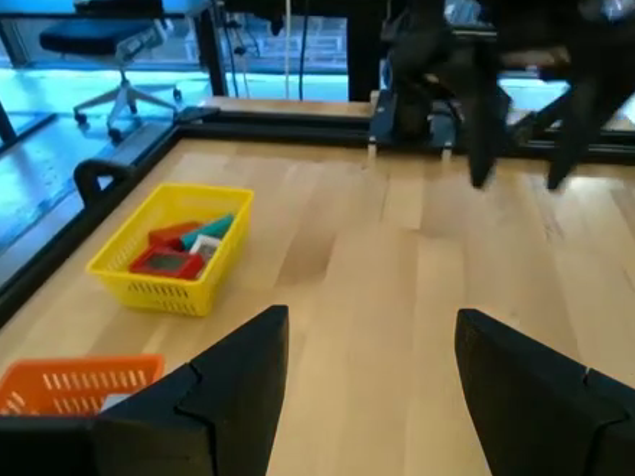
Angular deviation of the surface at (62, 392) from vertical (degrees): 14°
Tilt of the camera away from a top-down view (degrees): 52°
